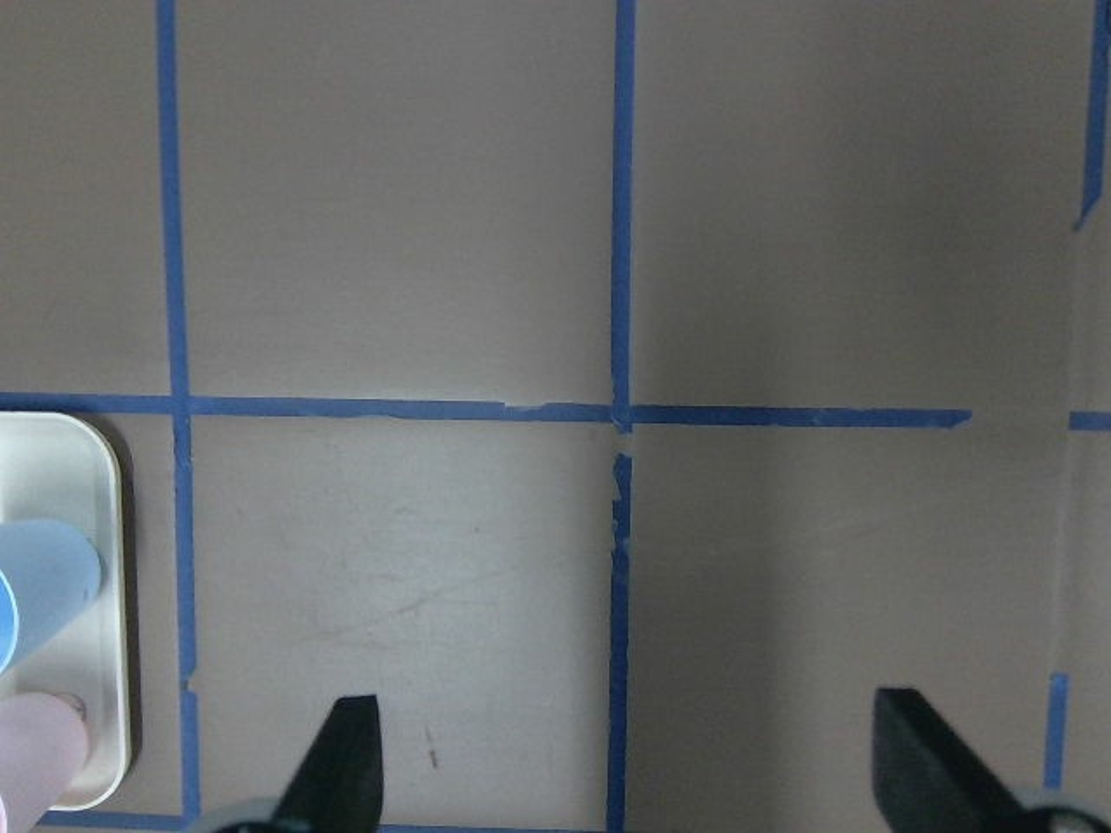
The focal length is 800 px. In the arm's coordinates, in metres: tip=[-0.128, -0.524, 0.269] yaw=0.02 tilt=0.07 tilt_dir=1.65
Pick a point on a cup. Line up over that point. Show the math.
Cup: at (47, 563)
Spot straight below the gripper: (590, 501)
Error right in the image: about -0.271 m
Error up in the image: about -0.019 m
Image right, in the arm's axes = (cos(yaw), sin(yaw)) = (cos(0.02), sin(0.02)) = (1.000, 0.020)
Image up, in the arm's axes = (-sin(yaw), cos(yaw)) = (-0.020, 1.000)
Move = error right * image right + error up * image up = -0.271 * (1.000, 0.020) + (-0.019) * (-0.020, 1.000) = (-0.271, -0.024) m
Goal = tip + move = (-0.128, -0.524) + (-0.271, -0.024) = (-0.399, -0.548) m
Length of the move = sqrt((-0.271)^2 + (-0.024)^2) = 0.272 m
Lined up before the move (within 0.02 m)? 0.272 >= 0.02, so no
